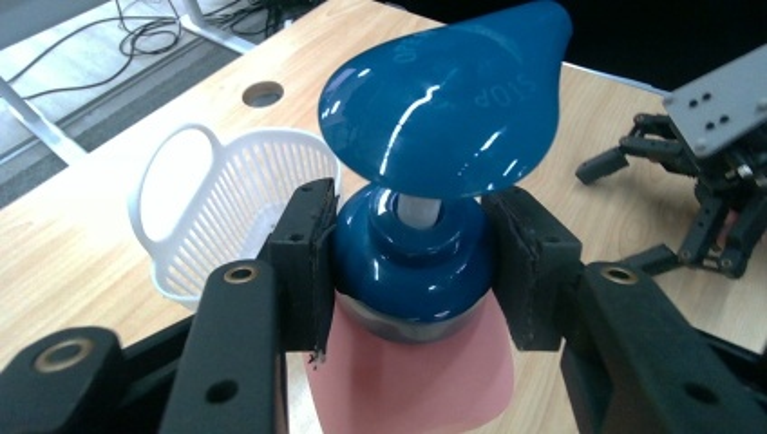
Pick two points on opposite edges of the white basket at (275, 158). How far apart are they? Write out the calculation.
Real span: about 12.7 cm
Opposite edges: (148, 250), (295, 130)
Span in pixels = sqrt((295 - 148)^2 + (250 - 130)^2) = 190 px
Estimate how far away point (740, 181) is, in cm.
25.2
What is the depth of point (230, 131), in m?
0.434
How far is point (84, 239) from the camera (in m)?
0.356
